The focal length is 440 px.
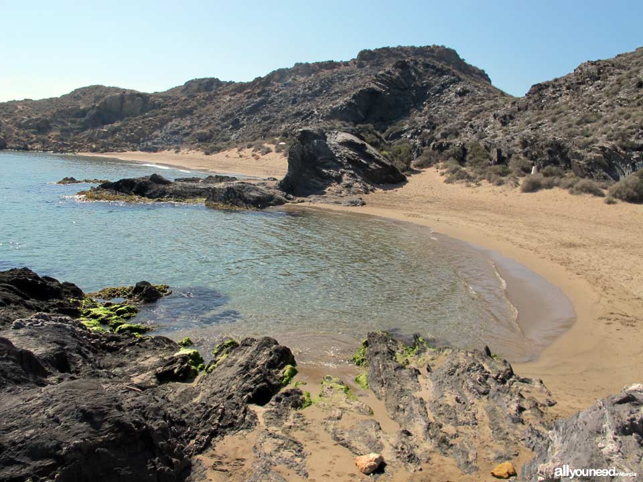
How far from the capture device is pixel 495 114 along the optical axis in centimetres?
3944

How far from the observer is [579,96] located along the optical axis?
34281mm

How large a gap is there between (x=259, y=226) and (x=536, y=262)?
1162 centimetres

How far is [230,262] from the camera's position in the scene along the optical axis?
14.3 metres

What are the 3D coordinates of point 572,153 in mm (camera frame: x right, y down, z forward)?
(14983, -5221, 26531)

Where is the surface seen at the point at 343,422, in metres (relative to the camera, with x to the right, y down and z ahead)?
(0.29, 2.36, 5.80)

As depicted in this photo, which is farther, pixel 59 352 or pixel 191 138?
pixel 191 138

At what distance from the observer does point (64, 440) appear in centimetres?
375

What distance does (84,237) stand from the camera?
1667 centimetres

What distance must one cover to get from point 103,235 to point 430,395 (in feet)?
49.1

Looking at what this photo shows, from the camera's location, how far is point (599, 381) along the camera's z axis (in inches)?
300

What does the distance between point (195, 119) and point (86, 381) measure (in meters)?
78.3

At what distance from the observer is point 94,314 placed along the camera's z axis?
9703 millimetres

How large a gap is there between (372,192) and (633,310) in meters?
20.4

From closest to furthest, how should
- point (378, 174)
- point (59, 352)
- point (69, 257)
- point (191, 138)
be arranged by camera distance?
point (59, 352), point (69, 257), point (378, 174), point (191, 138)

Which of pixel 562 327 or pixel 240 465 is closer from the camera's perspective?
pixel 240 465

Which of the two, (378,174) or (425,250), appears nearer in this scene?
(425,250)

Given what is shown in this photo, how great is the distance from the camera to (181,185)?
94.9 ft

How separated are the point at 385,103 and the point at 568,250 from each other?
45999 mm

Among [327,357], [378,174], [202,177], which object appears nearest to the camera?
[327,357]

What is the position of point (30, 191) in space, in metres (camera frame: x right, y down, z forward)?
(-18.14, -3.07, 27.69)

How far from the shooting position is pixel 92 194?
26.5m

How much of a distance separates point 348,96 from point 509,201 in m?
37.4
